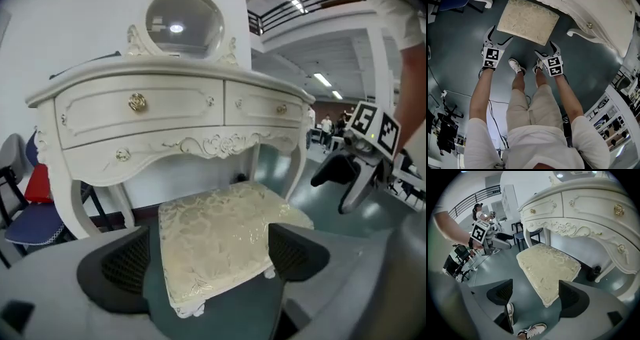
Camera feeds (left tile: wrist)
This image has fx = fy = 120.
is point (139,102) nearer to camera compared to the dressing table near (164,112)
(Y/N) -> Y
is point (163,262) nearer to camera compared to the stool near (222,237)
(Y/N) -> Y
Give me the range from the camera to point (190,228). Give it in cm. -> Roughly 22.5 cm
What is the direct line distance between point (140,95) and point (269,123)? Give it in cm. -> Roughly 36.9 cm
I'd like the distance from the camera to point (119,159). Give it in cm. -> Roughly 20.3 cm
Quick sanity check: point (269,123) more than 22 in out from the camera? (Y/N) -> N
